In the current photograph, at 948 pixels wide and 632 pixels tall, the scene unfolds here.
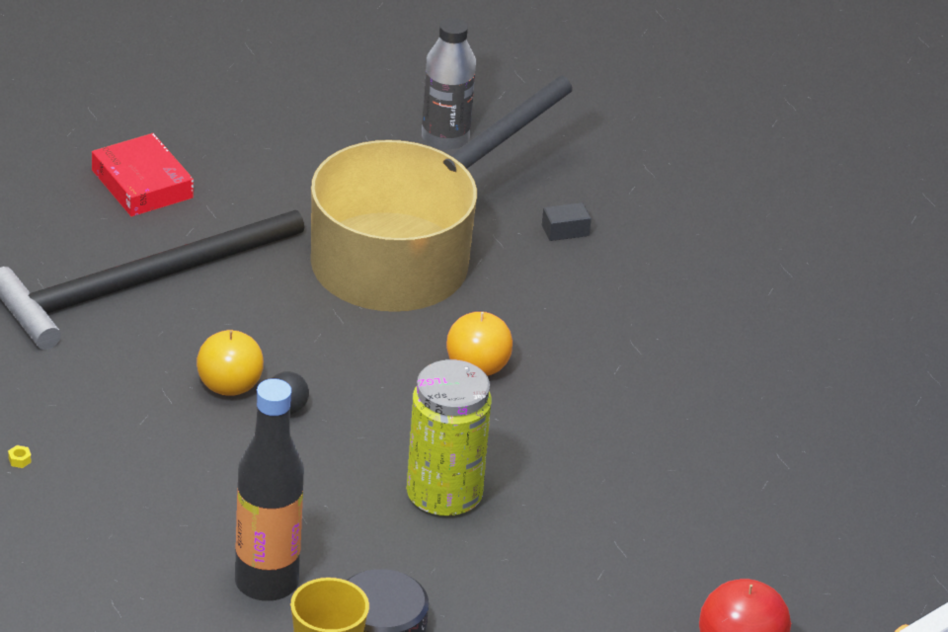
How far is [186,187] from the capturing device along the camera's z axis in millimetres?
3664

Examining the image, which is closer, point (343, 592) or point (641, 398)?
point (343, 592)

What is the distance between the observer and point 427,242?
3.502m

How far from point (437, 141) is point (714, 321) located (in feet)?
1.312

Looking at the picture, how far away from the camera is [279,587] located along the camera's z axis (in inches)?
126.04

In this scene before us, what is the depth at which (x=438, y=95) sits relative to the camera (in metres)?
3.735

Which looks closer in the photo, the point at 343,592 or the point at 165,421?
the point at 343,592

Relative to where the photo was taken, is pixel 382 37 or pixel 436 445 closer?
pixel 436 445

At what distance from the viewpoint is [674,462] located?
3398mm

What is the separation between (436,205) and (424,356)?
0.219 meters

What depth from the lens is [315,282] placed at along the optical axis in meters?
3.581

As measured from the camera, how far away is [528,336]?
353.6cm

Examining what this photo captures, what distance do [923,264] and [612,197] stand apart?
0.341 metres

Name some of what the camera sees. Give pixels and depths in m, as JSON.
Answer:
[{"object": "jar", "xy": [448, 437], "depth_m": 3.246}]

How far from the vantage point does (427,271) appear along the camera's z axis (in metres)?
3.529

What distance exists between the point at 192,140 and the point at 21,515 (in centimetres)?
62.6

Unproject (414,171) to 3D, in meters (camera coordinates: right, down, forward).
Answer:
(-0.063, -0.152, 3.640)

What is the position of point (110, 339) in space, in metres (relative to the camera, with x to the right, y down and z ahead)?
(-0.367, 0.023, 3.488)
